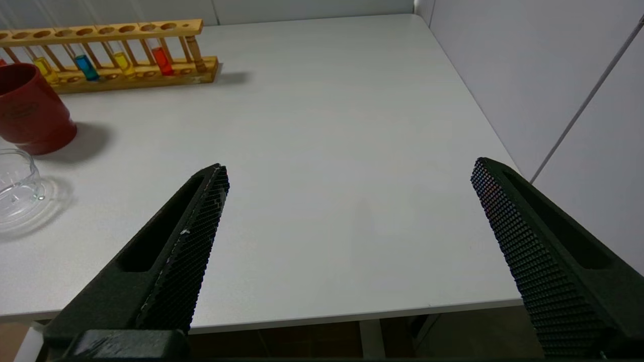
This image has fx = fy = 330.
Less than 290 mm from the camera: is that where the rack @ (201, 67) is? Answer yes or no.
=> No.
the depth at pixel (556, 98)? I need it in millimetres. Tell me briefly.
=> 347 mm from the camera.
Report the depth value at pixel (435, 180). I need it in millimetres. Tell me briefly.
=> It's roughly 408 mm from the lens.
